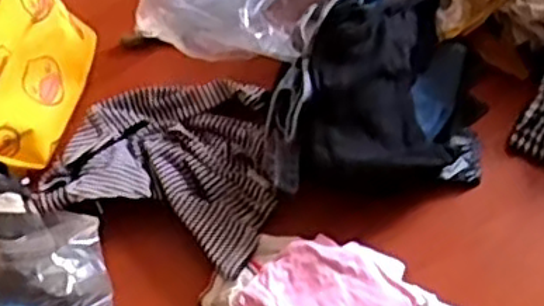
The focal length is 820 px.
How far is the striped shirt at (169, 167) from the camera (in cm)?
95.0
